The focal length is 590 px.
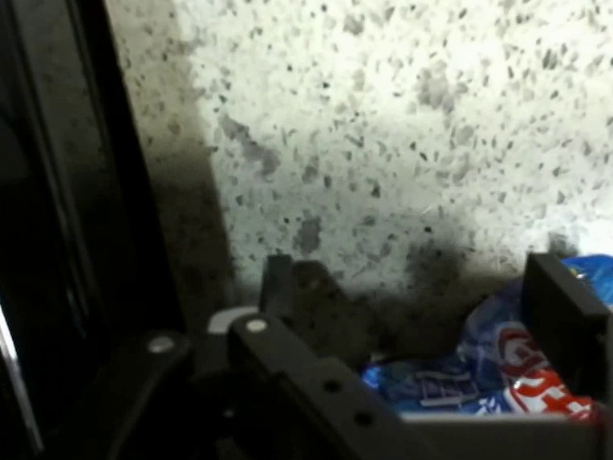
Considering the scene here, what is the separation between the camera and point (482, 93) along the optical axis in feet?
0.577

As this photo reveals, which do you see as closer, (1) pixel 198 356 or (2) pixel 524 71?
(1) pixel 198 356

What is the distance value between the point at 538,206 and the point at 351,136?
63 millimetres

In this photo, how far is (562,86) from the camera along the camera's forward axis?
0.177 m

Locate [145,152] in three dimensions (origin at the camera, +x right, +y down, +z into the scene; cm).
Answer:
(-4.7, -2.2, 17.1)

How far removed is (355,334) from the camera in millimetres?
186

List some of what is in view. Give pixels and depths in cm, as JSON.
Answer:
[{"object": "blue packet", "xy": [431, 384], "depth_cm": 17.3}]

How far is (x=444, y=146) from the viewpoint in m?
0.178

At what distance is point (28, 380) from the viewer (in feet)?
0.393

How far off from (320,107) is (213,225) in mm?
48

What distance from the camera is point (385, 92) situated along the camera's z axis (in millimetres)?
174

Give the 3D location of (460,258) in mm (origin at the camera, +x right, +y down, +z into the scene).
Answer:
(48, 9, 184)

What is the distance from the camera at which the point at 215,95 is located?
0.170 metres

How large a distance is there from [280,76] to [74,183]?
0.074m

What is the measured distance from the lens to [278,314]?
0.428ft

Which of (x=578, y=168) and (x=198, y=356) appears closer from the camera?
(x=198, y=356)

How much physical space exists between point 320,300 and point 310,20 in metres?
0.083

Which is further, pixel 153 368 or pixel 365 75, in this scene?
pixel 365 75
